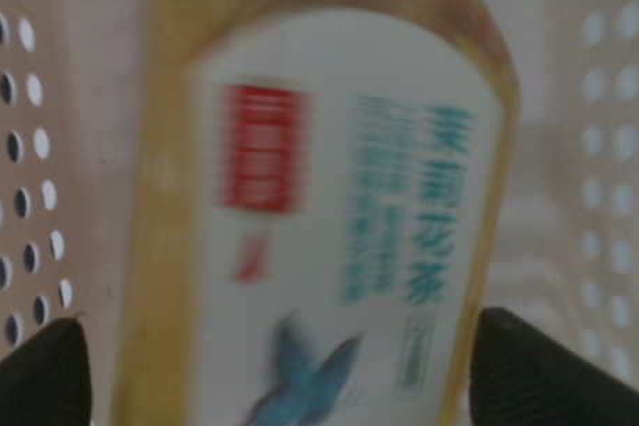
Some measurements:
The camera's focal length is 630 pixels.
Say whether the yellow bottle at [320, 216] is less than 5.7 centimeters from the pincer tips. Yes
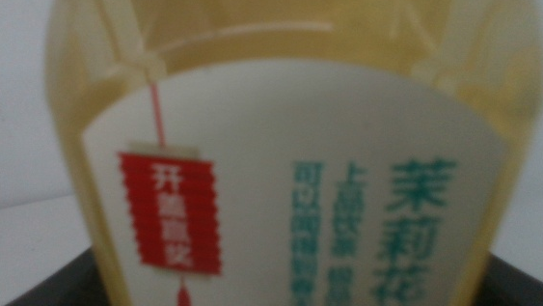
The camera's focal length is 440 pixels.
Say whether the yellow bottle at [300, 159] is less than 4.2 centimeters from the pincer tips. No
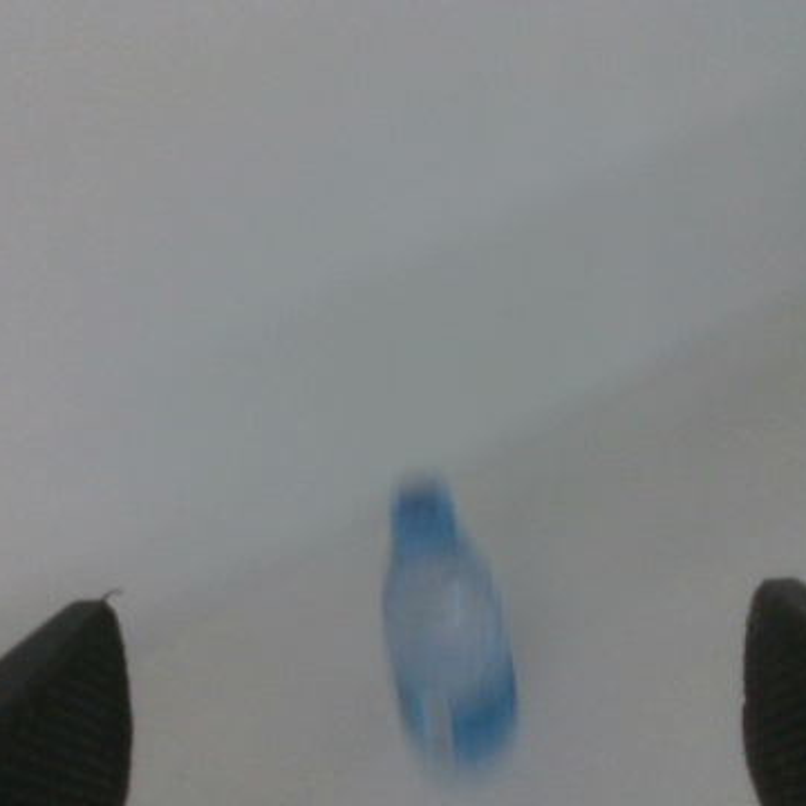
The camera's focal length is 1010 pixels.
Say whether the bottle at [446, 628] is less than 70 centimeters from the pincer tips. Yes
